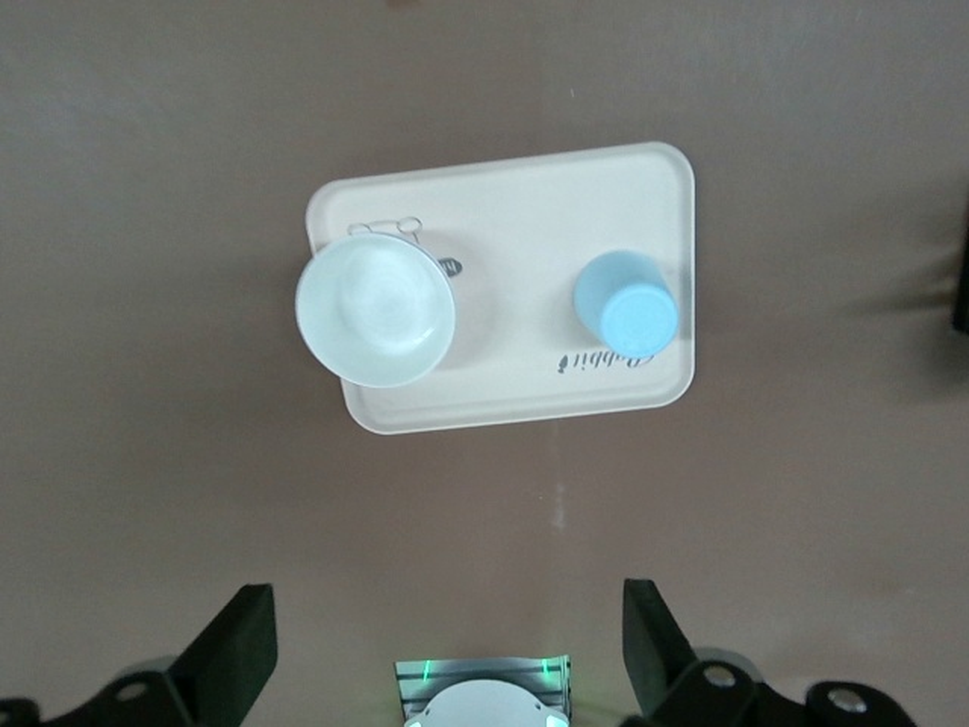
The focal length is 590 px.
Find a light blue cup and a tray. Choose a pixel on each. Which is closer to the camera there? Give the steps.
Light blue cup: at (624, 303), depth ~ 39.6 cm
Tray: at (517, 223), depth ~ 47.2 cm
Compare the depths: 39.6 < 47.2
Closer: light blue cup
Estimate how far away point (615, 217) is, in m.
0.470
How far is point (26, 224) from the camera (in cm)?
47.6
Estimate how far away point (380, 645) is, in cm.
63.0
